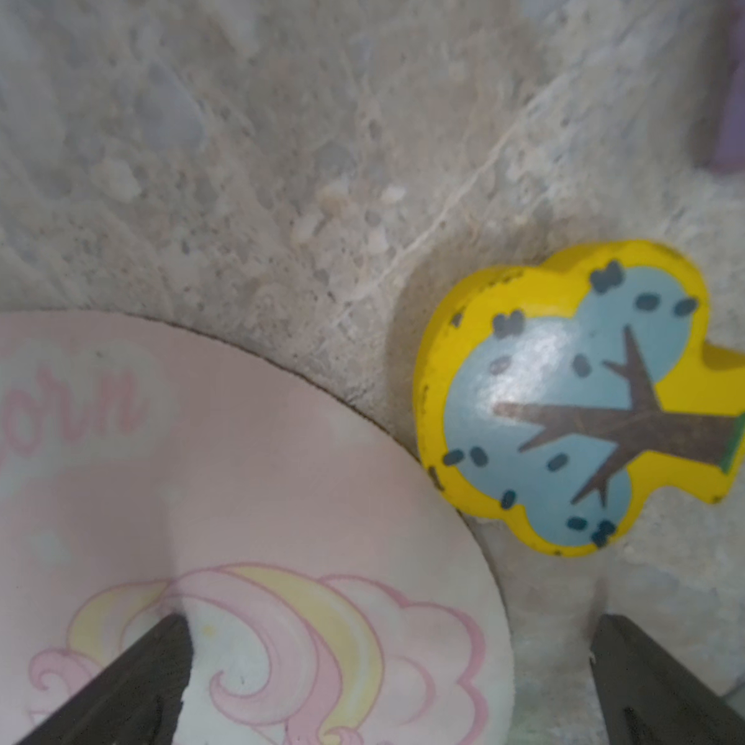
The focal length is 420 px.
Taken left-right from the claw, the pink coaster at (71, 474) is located 7 centimeters to the left.
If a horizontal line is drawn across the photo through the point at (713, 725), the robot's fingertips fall above it.
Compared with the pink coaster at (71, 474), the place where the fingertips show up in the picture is lower.
